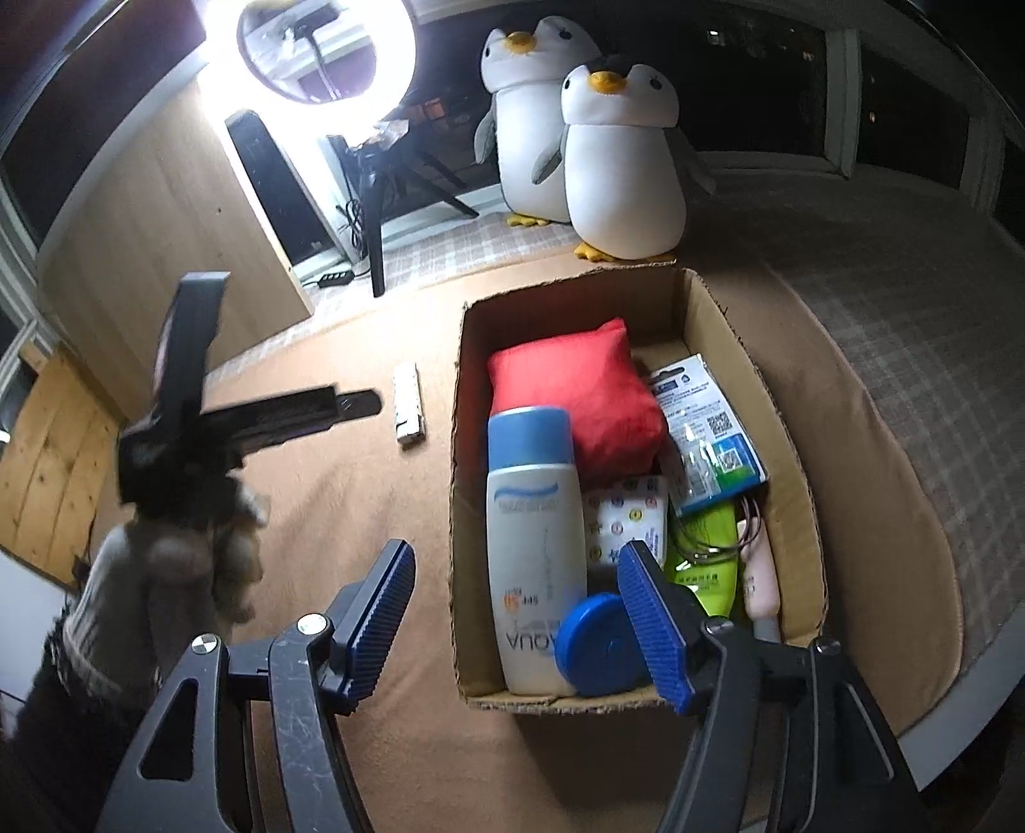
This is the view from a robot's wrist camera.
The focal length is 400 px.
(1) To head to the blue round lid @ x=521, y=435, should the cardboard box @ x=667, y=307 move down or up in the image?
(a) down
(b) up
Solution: a
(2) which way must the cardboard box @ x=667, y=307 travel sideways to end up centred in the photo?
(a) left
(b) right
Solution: a
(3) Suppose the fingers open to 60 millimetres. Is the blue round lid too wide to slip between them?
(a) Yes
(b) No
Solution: b
